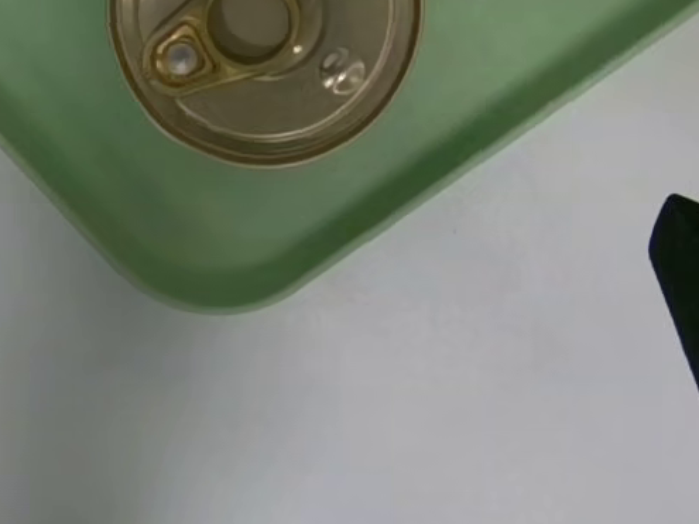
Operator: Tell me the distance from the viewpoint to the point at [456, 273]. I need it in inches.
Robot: 10.2
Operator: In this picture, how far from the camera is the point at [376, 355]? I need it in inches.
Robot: 10.6
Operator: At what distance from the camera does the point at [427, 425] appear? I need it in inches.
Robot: 11.0
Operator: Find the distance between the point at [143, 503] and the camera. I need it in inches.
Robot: 11.3
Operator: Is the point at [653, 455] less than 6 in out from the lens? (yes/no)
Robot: No.
